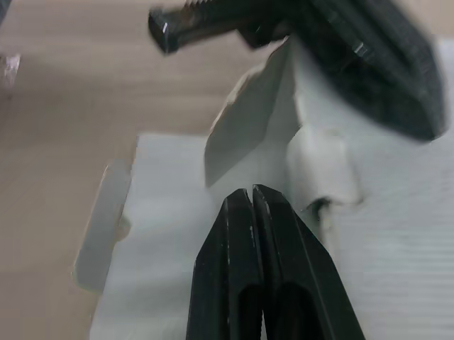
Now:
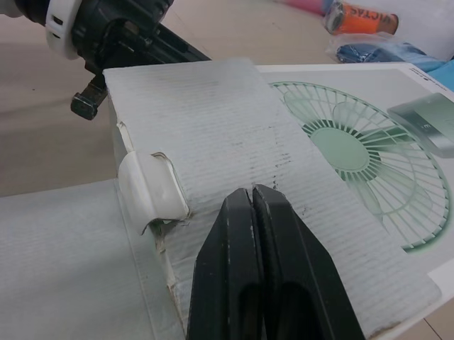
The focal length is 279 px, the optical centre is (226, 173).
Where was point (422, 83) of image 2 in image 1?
out of view
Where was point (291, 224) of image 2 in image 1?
on the gripper
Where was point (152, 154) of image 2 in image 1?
moved
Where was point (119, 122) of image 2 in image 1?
moved
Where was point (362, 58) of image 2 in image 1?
out of view
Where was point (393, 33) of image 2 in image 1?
out of view
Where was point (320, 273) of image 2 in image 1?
on the gripper
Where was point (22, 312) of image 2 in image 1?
hidden
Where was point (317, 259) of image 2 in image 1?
on the gripper
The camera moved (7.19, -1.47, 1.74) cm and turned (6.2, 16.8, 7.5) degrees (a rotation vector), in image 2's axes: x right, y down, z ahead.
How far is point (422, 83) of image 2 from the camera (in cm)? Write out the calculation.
Match in image 1: out of view, so can't triangulate
Depth by eye ≈ 20.5 cm
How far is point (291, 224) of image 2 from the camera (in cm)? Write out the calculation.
Match in image 1: it moves with the camera, so can't triangulate
Depth by eye ≈ 7.3 cm
